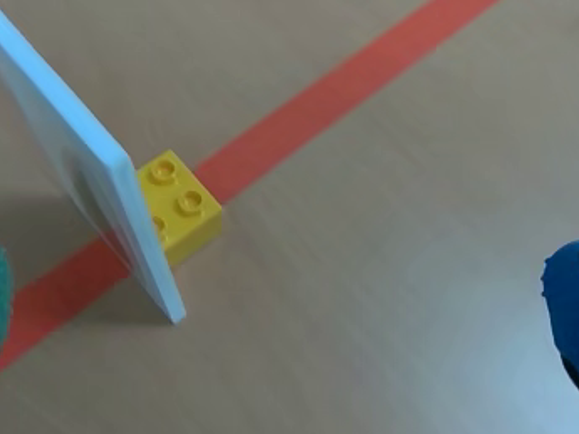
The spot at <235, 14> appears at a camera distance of 11.8 inches.
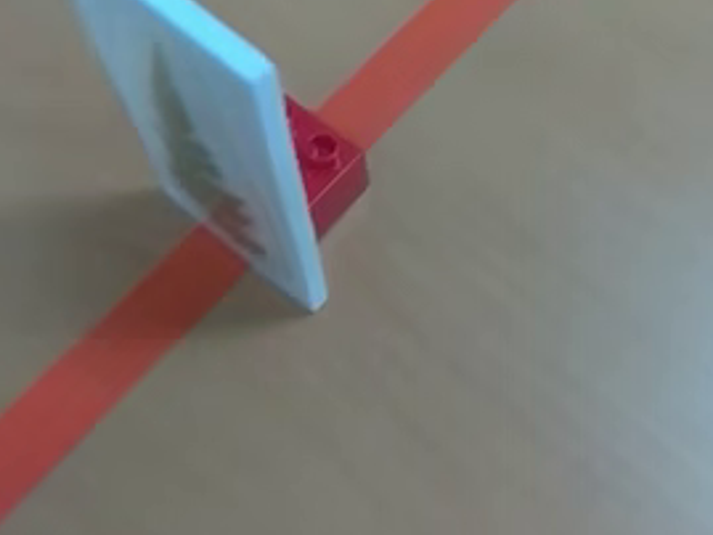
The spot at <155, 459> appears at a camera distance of 10.9 inches.
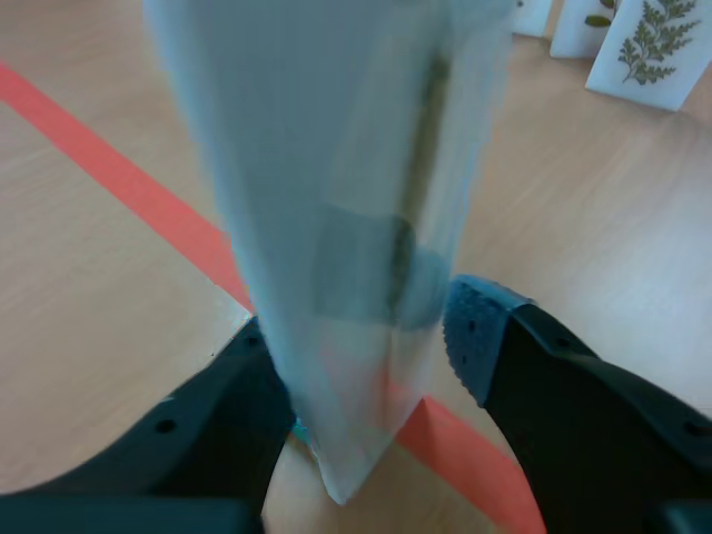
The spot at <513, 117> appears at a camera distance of 9.8 inches.
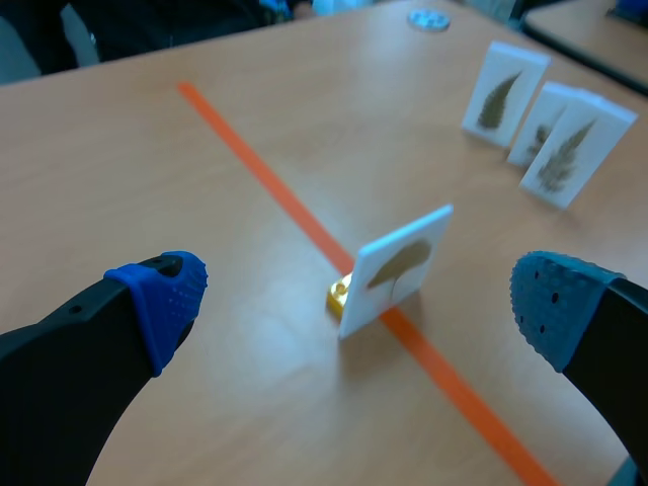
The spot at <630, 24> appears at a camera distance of 29.9 inches.
